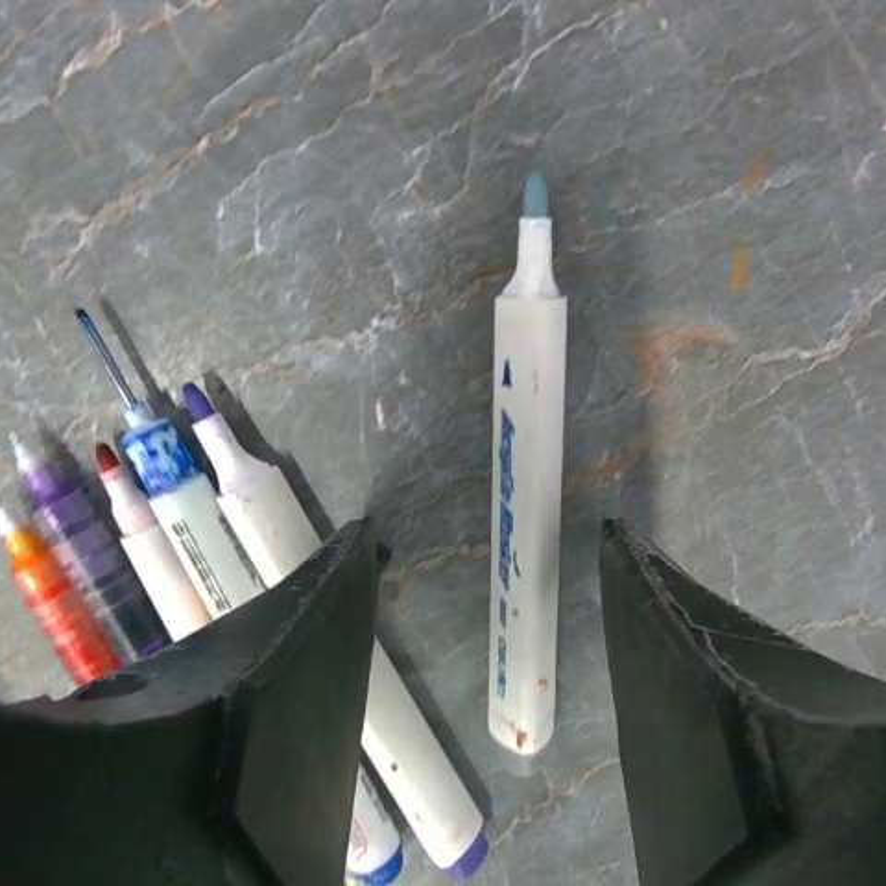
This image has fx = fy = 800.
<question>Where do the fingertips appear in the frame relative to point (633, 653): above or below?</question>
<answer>above</answer>
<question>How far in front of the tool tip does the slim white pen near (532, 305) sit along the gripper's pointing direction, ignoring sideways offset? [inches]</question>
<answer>0.9</answer>
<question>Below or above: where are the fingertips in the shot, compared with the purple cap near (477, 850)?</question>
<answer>above</answer>
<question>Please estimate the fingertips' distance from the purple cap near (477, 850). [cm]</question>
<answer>7.1</answer>
